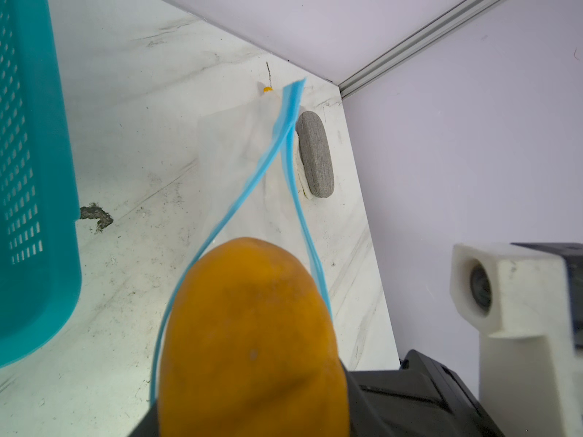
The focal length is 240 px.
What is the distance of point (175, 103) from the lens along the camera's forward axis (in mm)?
305

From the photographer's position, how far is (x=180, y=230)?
28.3 centimetres

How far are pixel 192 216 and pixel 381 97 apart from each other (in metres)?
0.596

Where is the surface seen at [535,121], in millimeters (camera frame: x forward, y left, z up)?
(515, -450, 170)

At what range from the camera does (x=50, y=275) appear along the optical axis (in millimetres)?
119

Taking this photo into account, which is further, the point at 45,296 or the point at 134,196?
the point at 134,196

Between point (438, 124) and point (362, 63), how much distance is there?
9.16 inches

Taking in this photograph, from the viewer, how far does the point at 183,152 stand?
0.302m

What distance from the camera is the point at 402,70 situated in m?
0.638

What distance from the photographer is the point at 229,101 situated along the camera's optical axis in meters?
0.373

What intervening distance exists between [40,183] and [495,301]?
8.68 inches

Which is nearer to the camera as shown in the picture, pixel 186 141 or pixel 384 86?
pixel 186 141

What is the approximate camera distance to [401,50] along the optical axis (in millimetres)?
617

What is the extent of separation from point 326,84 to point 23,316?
66.4 cm

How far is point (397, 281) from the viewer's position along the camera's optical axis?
0.694 m

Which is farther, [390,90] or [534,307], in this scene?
[390,90]

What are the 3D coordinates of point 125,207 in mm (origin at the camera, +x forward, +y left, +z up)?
(241, 176, 11)

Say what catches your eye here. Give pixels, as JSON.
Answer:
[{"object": "zipper", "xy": [261, 166]}]
